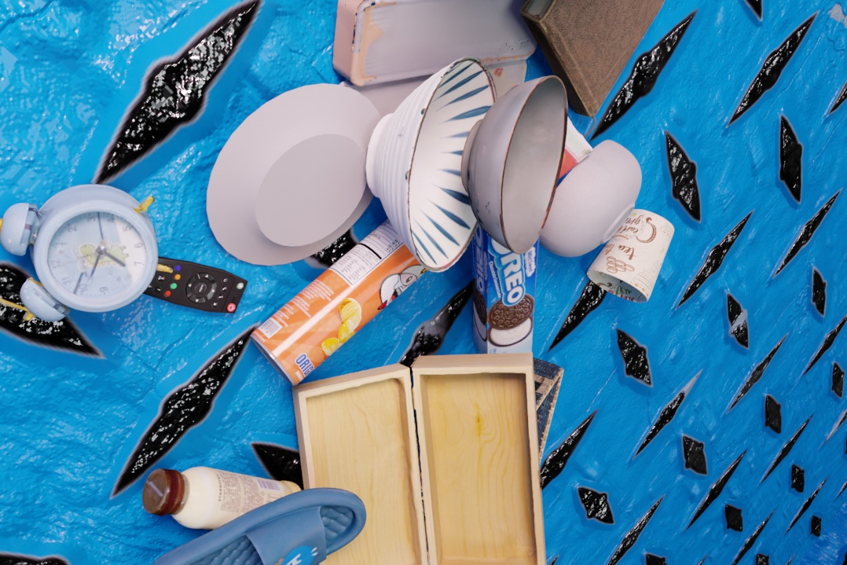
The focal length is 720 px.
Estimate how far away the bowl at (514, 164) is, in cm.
60.3
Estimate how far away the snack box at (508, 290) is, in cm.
76.3
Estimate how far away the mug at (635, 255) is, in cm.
92.8
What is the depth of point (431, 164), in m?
0.577
